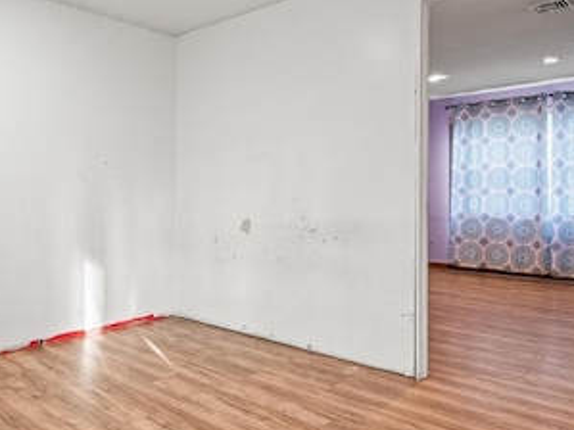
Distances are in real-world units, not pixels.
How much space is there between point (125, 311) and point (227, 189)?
135 centimetres

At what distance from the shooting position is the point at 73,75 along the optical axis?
3.54 m

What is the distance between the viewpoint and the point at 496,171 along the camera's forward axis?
769 centimetres

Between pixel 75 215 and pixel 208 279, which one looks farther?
pixel 208 279

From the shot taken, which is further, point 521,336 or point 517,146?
point 517,146

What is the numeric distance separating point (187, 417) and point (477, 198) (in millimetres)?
6325

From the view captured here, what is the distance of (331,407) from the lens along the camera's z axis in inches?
108

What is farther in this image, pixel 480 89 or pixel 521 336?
pixel 480 89

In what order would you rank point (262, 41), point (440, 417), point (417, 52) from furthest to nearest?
1. point (262, 41)
2. point (417, 52)
3. point (440, 417)

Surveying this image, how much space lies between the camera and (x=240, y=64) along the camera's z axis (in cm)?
402

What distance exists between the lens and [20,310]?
3216 millimetres

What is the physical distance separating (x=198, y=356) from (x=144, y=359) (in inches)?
14.9

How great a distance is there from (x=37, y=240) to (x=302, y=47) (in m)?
2.40

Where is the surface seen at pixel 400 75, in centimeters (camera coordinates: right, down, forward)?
(65, -87, 329)

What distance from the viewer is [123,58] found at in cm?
395

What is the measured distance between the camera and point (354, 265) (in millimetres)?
3525

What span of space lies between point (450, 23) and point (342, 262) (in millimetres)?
2274

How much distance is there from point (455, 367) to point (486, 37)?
2.99m

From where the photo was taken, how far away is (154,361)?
320cm

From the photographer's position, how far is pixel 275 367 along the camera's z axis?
3.31 meters

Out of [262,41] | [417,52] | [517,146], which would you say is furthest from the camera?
[517,146]

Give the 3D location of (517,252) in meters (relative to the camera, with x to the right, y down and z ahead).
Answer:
(2.89, 0.47, 7.56)

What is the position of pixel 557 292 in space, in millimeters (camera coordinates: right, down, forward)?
(2837, 832, 6427)
